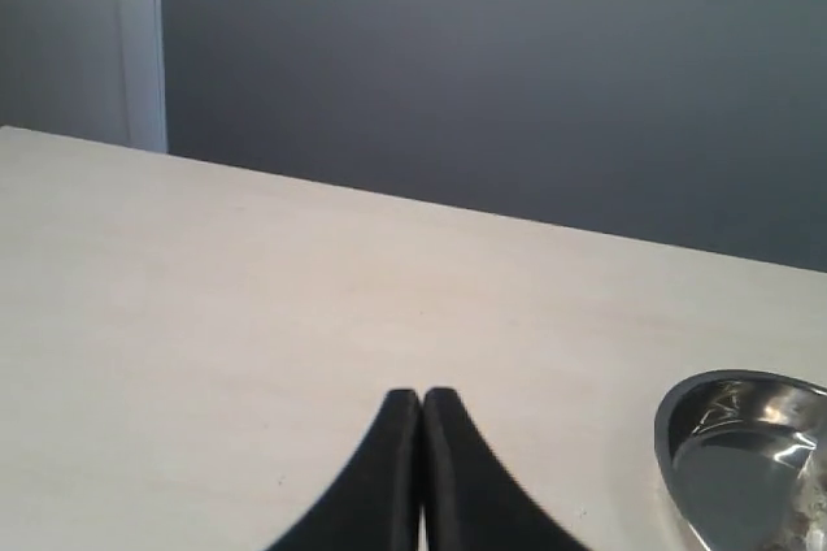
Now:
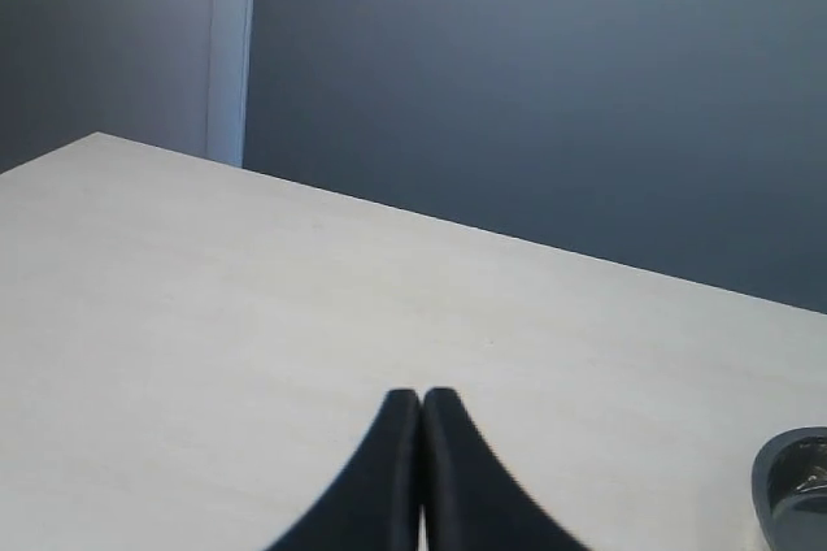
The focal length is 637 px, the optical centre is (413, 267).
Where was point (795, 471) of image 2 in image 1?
[694, 412]
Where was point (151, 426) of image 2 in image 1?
[78, 430]
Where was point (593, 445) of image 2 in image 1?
[514, 405]
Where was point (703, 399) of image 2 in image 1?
[616, 352]
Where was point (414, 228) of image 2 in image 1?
[341, 205]
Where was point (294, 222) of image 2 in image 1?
[217, 209]
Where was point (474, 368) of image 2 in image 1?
[401, 342]
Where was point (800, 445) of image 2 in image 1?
[699, 388]
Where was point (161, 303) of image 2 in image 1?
[82, 304]
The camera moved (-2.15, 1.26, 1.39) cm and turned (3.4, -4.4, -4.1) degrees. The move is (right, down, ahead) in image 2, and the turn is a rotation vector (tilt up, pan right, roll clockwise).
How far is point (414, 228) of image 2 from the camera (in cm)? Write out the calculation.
In image 1: (341, 205)
Lens distortion: small
Without the rotation = (341, 205) rotated by (-3.4, 4.4, 4.1) degrees = (394, 240)
Parallax in x = 394 − 414 = -20 px
Pixels from centre = 394 − 413 = -19 px
Depth = (focal length × move right − pixels from centre × move ahead) ÷ parallax = (637 × (-2.15) − (-19) × 1.39) ÷ (-20) = (-1369.55 − (-26.41)) ÷ (-20) = -1343.14 ÷ (-20) = 67.2 cm
